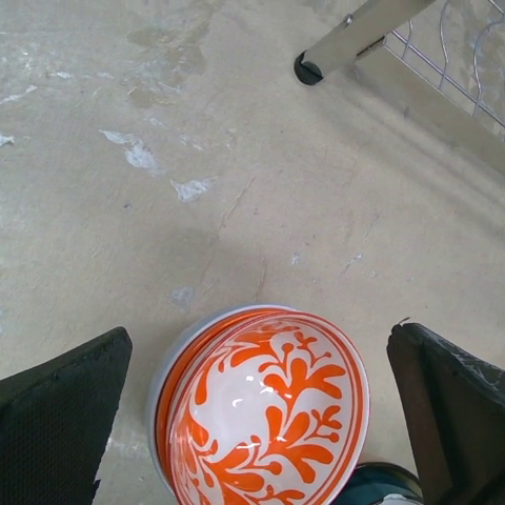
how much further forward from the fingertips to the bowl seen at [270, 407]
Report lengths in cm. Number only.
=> 3.4
